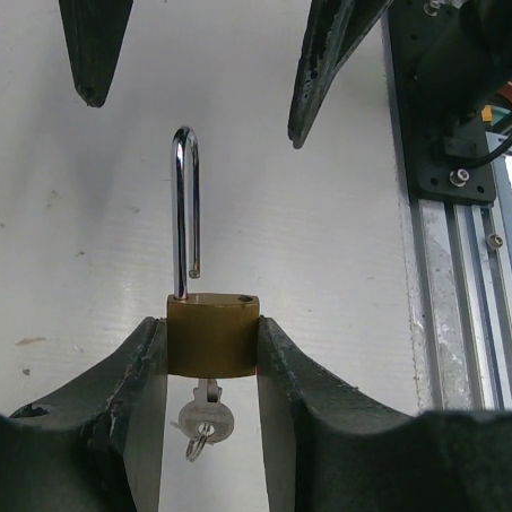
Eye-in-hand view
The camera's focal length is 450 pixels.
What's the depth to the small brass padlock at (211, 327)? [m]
0.138 metres from the camera.
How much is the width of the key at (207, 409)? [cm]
Maybe 1.8 centimetres.
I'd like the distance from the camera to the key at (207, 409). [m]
Roughly 0.153 metres.
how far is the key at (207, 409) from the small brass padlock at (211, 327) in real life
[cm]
Just about 3.4 centimetres.
